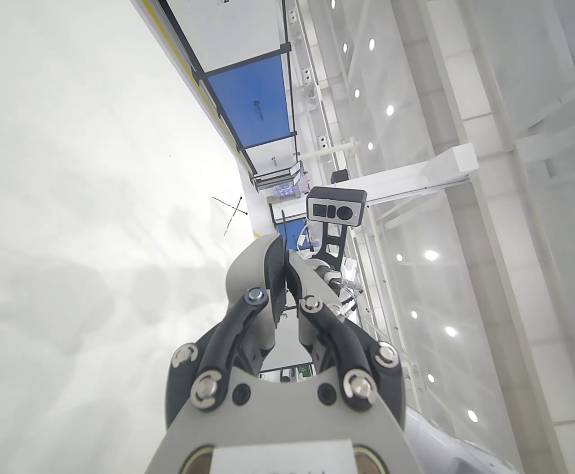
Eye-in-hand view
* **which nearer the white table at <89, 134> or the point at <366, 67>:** the white table at <89, 134>
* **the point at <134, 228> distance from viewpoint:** 0.21 metres
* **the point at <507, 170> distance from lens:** 2.89 metres
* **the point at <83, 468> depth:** 0.11 metres
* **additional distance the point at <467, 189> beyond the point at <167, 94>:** 3.07 metres
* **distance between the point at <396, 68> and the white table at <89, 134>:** 5.36 metres
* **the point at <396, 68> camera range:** 3.73 metres
